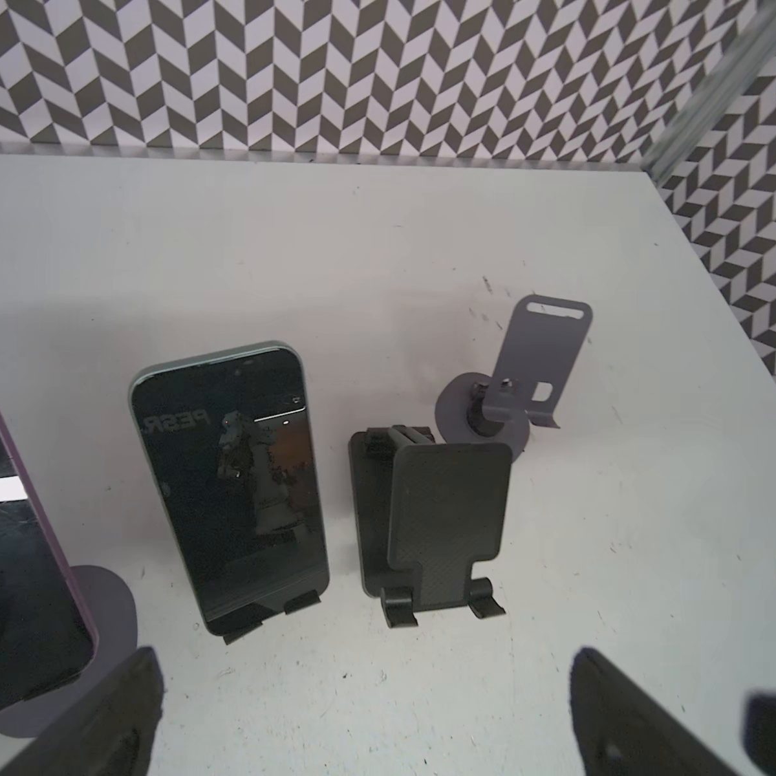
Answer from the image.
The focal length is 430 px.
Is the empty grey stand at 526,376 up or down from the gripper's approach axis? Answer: down
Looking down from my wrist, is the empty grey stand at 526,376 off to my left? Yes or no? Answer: No.
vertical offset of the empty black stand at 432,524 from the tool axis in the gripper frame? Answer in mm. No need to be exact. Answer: down: 68
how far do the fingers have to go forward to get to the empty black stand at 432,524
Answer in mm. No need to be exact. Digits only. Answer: 130
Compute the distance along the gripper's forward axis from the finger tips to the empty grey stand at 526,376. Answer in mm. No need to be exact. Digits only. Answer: 231
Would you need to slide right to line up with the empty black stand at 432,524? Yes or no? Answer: Yes.
